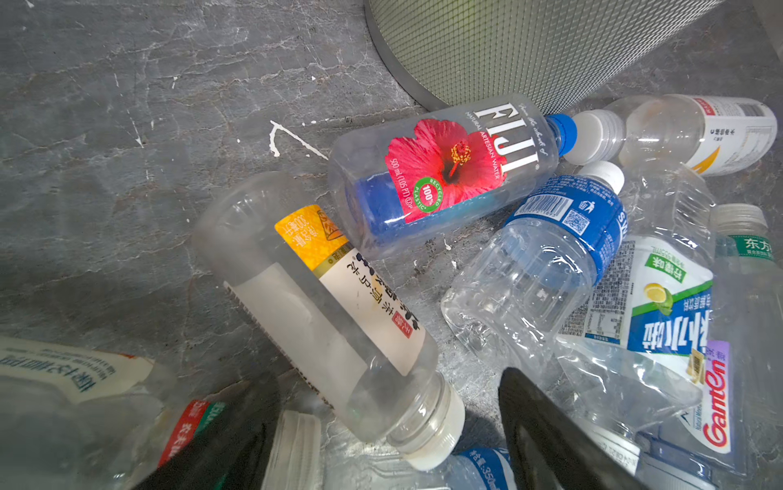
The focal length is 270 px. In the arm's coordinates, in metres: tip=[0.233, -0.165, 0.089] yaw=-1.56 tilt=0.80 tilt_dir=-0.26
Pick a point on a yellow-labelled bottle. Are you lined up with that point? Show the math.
Yellow-labelled bottle: at (334, 305)
Spot straight below the gripper: (376, 378)
Gap right in the picture ~ -0.019 m
Gap up in the picture ~ 0.028 m
Picture right, in the arm's axes = (cos(yaw), sin(yaw)) = (cos(-1.56), sin(-1.56)) = (0.011, -1.000)
Picture up, in the arm's axes = (-sin(yaw), cos(yaw)) = (1.000, 0.011)
Move = gap right * picture right + gap up * picture up = -0.019 * (0.011, -1.000) + 0.028 * (1.000, 0.011) = (0.028, 0.019) m
Target = tip + move = (0.233, -0.165) + (0.028, 0.019) = (0.261, -0.146) m
Length of the move = sqrt(0.028**2 + 0.019**2) = 0.034 m
Lined up (within 0.02 m)? 0.034 >= 0.02, so no
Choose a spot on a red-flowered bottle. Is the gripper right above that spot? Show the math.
Red-flowered bottle: at (444, 170)
Spot straight below the gripper: (376, 378)
Gap right in the picture ~ 0.031 m
Gap up in the picture ~ 0.091 m
Picture right, in the arm's axes = (cos(yaw), sin(yaw)) = (cos(-1.56), sin(-1.56)) = (0.011, -1.000)
Picture up, in the arm's axes = (-sin(yaw), cos(yaw)) = (1.000, 0.011)
Move = gap right * picture right + gap up * picture up = 0.031 * (0.011, -1.000) + 0.091 * (1.000, 0.011) = (0.091, -0.030) m
Target = tip + move = (0.233, -0.165) + (0.091, -0.030) = (0.324, -0.195) m
Length of the move = sqrt(0.091**2 + (-0.030)**2) = 0.096 m
Lined up (within 0.02 m)? 0.096 >= 0.02, so no
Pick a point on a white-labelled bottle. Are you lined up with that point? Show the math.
White-labelled bottle: at (694, 132)
Spot straight below the gripper: (376, 378)
Gap right in the picture ~ 0.251 m
Gap up in the picture ~ 0.154 m
Picture right, in the arm's axes = (cos(yaw), sin(yaw)) = (cos(-1.56), sin(-1.56)) = (0.011, -1.000)
Picture up, in the arm's axes = (-sin(yaw), cos(yaw)) = (1.000, 0.011)
Move = gap right * picture right + gap up * picture up = 0.251 * (0.011, -1.000) + 0.154 * (1.000, 0.011) = (0.157, -0.249) m
Target = tip + move = (0.233, -0.165) + (0.157, -0.249) = (0.390, -0.414) m
Length of the move = sqrt(0.157**2 + (-0.249)**2) = 0.294 m
Lined up (within 0.02 m)? 0.294 >= 0.02, so no
